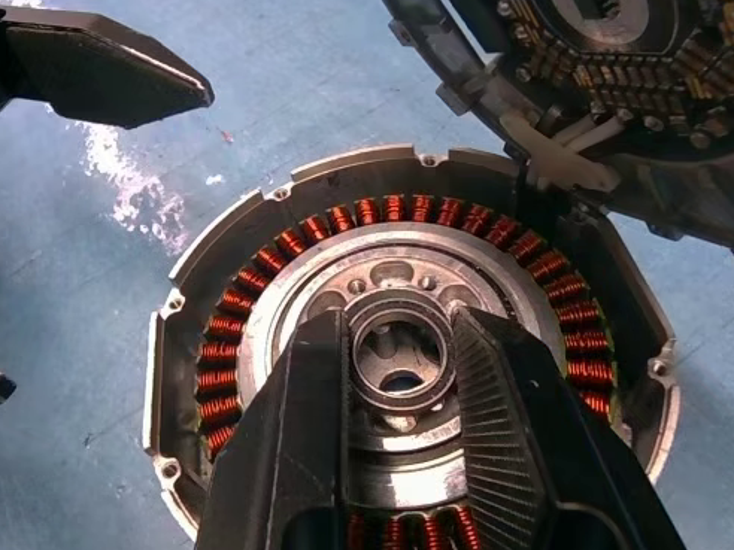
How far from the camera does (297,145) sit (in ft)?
0.607

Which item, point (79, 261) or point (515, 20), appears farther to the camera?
point (79, 261)

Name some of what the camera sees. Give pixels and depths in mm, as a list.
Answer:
- spoked rotor (394,351): 114 mm

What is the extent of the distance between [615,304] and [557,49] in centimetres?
4.7

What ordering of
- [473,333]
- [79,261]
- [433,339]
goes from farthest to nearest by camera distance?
1. [79,261]
2. [433,339]
3. [473,333]

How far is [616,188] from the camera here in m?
0.101

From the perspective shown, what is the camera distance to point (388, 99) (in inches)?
7.56

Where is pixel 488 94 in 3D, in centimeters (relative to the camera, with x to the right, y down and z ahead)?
(2.2, -3.2, 10.6)

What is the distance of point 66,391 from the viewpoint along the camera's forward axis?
14.4cm

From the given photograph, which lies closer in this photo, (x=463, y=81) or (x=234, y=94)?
(x=463, y=81)

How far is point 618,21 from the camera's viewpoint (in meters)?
0.079

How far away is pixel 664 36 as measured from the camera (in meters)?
0.075

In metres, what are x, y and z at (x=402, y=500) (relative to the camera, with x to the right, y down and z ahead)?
(0.005, 0.036, 0.094)

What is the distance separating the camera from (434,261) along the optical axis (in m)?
0.117

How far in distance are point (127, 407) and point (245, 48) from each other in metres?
0.141

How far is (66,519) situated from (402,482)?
0.081 meters

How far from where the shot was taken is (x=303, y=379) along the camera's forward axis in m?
0.077
